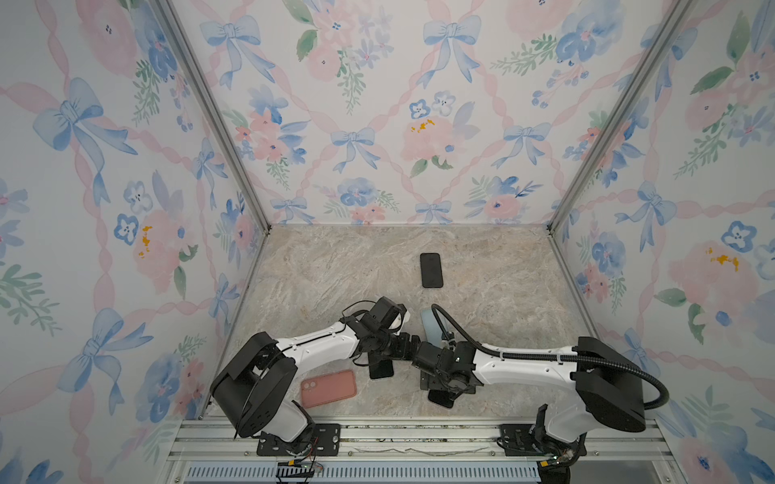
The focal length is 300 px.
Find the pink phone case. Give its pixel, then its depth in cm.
(338, 385), 85.4 cm
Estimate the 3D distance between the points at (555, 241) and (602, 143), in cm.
41.7
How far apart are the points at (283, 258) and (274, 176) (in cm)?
30.0
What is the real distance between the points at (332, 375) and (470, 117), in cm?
87.7
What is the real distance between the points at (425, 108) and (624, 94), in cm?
56.0
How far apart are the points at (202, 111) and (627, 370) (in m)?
1.138
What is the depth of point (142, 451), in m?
0.665
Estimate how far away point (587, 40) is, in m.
0.773
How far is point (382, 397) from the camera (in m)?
0.827
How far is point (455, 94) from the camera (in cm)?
88.3
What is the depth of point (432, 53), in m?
0.804
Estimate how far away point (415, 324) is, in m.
0.965
